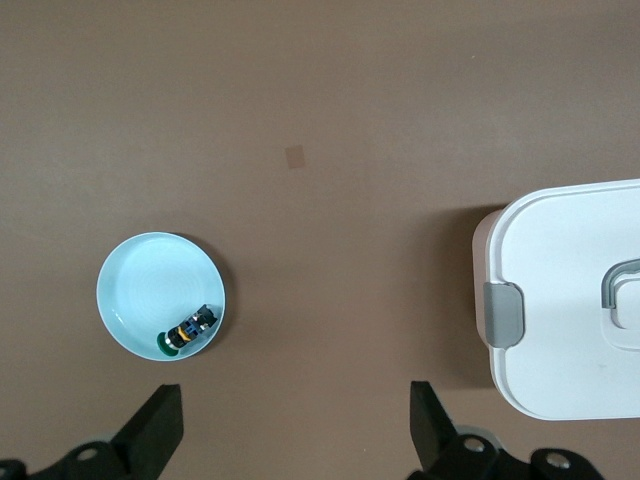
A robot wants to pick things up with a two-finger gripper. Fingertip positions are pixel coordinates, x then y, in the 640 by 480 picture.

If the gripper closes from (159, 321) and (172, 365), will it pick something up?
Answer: Yes

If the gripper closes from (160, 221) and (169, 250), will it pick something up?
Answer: Yes

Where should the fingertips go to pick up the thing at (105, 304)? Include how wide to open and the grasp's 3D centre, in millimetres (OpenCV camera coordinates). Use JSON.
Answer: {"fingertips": [[174, 318], [196, 358]], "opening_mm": 67, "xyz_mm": [-197, 135, 554]}

